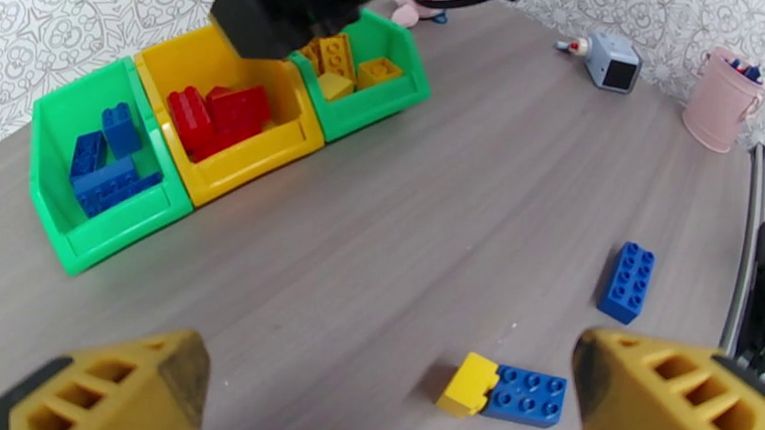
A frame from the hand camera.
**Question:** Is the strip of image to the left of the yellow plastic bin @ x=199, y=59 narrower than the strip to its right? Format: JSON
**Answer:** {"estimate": "yes"}

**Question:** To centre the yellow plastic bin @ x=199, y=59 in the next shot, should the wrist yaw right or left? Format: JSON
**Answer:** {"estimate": "left"}

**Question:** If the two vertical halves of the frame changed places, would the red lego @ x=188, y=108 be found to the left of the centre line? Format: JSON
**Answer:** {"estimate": "no"}

